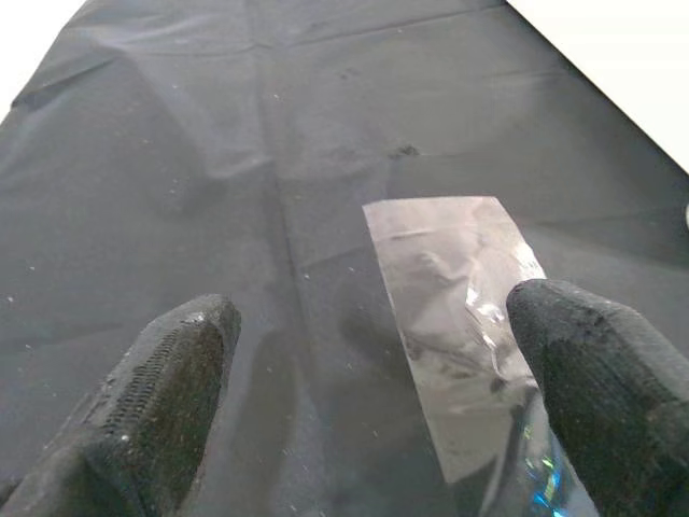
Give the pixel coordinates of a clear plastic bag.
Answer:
(458, 312)

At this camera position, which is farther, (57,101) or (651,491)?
(57,101)

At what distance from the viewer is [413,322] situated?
15.1cm

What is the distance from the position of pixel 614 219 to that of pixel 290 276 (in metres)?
0.15

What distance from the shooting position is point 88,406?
64 millimetres

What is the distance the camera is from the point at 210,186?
228 mm

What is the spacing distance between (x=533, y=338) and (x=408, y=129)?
0.18 metres

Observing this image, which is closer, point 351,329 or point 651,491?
point 651,491

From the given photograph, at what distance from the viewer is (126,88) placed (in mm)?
310

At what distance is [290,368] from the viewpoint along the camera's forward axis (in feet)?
0.51

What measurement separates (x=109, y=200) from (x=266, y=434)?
0.16m

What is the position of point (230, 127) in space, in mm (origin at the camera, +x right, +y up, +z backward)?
(-71, 79, -267)

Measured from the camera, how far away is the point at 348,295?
0.552 feet

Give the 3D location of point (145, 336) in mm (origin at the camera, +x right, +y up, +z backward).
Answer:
(-36, -14, -78)

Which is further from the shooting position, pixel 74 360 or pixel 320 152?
pixel 320 152

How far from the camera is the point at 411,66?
30.4 centimetres

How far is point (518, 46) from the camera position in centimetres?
31.7

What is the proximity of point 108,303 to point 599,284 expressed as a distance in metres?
0.20
